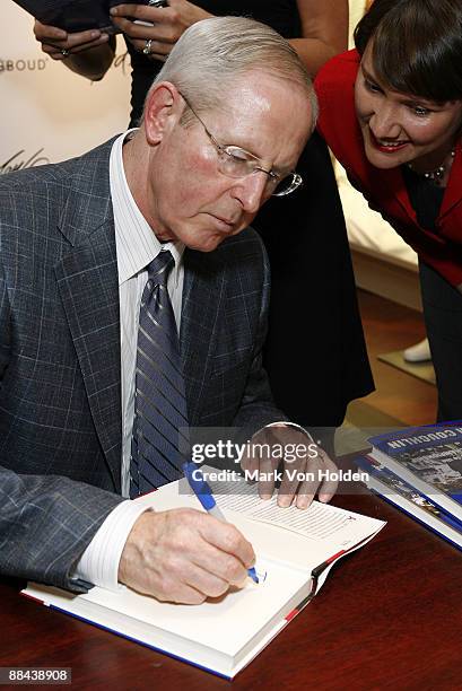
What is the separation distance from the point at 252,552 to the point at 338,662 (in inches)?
6.4

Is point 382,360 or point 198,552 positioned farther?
point 382,360

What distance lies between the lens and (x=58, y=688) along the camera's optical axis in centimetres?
94

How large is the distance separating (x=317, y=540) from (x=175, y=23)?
1062 millimetres

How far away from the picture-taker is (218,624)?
1.03 m

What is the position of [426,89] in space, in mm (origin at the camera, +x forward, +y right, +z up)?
(1669, 346, 453)

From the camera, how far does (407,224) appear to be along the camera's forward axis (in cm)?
212

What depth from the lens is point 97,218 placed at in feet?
4.86

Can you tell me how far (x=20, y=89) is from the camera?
10.6ft

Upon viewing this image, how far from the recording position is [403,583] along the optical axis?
1179 millimetres

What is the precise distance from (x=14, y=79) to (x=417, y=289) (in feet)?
7.37

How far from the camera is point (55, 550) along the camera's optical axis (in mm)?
1105

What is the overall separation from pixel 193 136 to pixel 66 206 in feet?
0.75

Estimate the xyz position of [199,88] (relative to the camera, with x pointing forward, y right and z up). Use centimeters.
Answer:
(143, -5, 39)

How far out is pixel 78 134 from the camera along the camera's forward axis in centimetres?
343

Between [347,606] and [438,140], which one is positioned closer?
[347,606]

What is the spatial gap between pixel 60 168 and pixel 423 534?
81 centimetres

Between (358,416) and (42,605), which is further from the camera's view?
(358,416)

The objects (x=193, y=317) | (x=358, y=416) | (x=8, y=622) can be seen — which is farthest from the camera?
(x=358, y=416)

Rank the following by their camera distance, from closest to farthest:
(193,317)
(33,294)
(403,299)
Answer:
(33,294), (193,317), (403,299)

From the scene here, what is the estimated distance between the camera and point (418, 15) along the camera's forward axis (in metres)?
1.64

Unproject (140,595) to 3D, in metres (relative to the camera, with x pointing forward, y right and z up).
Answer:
(1.09, -0.10, -0.29)

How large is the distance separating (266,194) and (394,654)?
2.47ft
